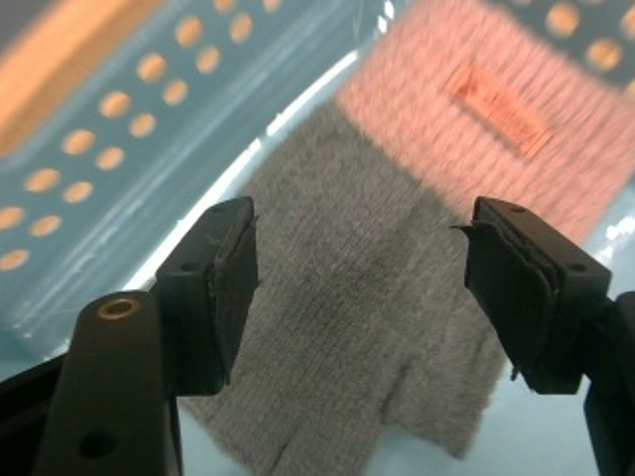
How far is the grey knitted cloth at x=362, y=328 from me, looking through this camera? Answer in centimeters. Return JSON.
Answer:
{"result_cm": 14.3}
How far is pixel x=60, y=30 from me, looking through this camera? Answer in centimeters. Return JSON.
Answer:
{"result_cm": 10.0}
Checking: how far is pixel x=616, y=209 from my camera right now? Answer in centimeters. Return JSON.
Answer:
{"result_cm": 14.6}
Is the camera more than 7 centimeters away from pixel x=88, y=54? Return JSON.
Answer:
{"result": true}
